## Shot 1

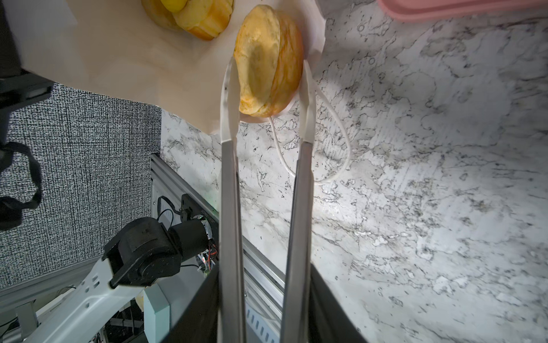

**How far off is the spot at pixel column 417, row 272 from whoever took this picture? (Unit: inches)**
roughly 6.5 inches

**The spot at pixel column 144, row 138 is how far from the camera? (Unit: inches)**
roughly 21.3 inches

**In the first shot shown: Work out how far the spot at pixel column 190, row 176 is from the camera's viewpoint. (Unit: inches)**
roughly 16.5 inches

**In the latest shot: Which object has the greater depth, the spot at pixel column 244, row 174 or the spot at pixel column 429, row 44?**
the spot at pixel column 244, row 174

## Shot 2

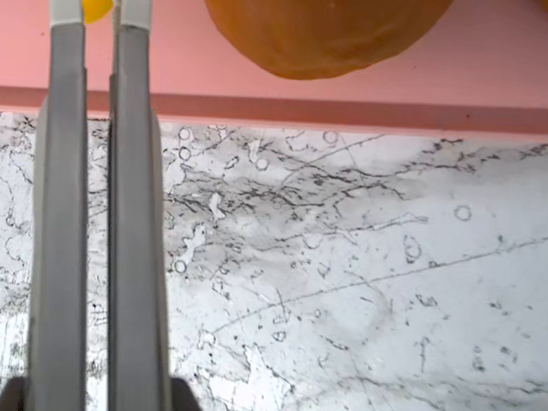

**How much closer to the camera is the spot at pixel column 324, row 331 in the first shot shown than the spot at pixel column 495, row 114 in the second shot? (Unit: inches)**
6.4 inches

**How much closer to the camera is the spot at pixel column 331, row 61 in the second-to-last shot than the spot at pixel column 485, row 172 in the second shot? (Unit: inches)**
1.5 inches

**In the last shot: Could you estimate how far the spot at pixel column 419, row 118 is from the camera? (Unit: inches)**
roughly 8.8 inches

